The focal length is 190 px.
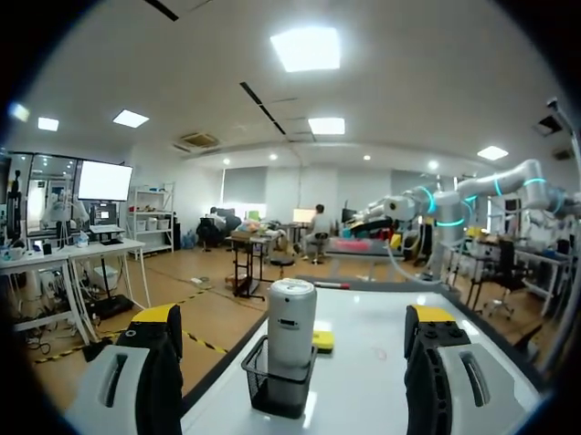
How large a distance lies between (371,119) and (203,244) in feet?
16.639

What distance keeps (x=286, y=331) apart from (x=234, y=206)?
17.630ft

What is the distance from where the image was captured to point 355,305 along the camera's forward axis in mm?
524

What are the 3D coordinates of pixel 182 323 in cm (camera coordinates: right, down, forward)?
(-103.5, 98.7, 141.8)

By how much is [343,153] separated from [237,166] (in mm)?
2969

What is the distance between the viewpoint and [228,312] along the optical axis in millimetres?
1797

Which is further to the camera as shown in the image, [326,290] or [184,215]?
[184,215]

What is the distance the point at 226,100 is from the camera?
231.9cm

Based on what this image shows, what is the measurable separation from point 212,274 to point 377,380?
3.150 meters

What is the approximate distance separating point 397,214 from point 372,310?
11.57 inches

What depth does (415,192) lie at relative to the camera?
536 mm

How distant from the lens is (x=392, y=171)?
15.058 ft

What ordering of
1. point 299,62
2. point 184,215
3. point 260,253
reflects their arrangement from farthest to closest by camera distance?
point 184,215, point 260,253, point 299,62

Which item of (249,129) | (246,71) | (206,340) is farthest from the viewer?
(249,129)

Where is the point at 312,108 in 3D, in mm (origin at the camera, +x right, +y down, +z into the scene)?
(329, -1663, 2607)

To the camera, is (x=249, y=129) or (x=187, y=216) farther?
(x=187, y=216)

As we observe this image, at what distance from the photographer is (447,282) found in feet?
6.047

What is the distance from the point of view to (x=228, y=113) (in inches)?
107.15

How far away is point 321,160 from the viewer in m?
4.778

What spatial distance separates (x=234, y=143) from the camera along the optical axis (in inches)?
163.52

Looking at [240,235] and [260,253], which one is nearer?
[240,235]

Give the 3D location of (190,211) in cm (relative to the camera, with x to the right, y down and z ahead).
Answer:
(-282.8, -20.0, 495.7)

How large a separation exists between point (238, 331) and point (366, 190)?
439.7cm
